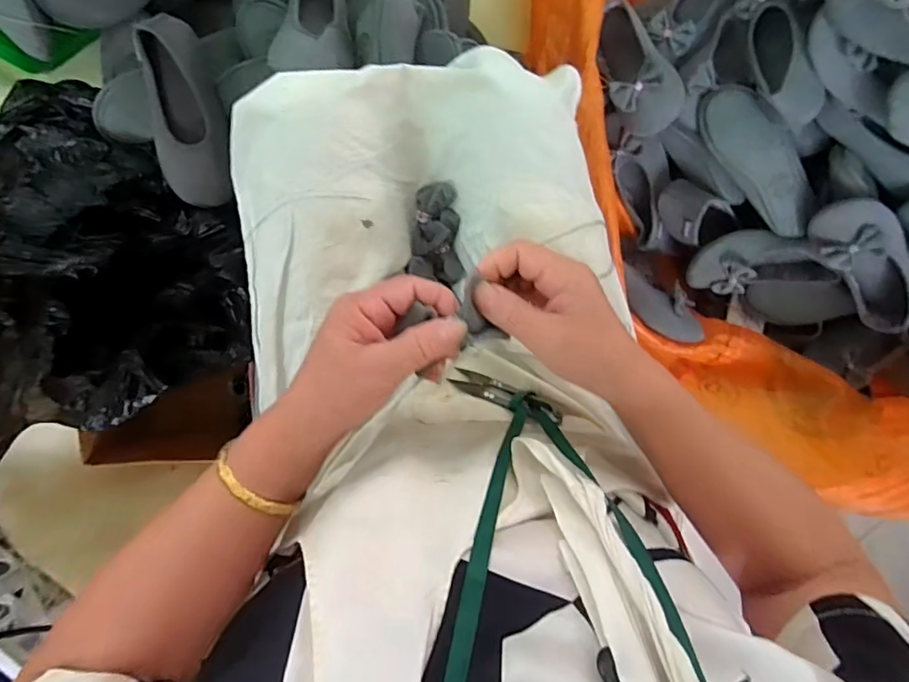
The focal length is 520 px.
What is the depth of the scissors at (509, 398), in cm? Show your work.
Edge pixels: (449, 377), (562, 418)
Real size parallel to the image plane ≈ 10.2 cm
Size in the image = sqrt((562 - 449)^2 + (418 - 377)^2) = 120 px
Distance = focal length * real size / size in the image = 520 * 10.2 / 120 = 44.2 cm
